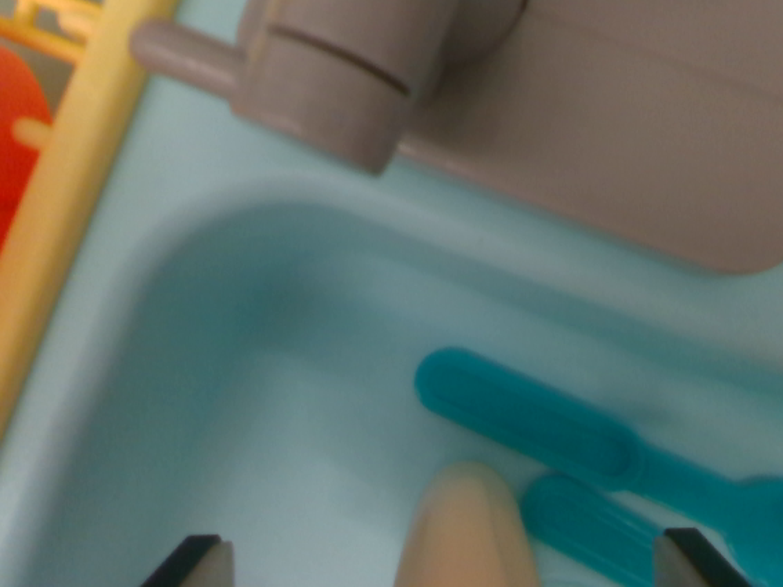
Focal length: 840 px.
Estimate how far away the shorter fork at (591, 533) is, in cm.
17.8
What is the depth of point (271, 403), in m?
0.192
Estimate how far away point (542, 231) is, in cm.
12.7
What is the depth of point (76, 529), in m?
0.145
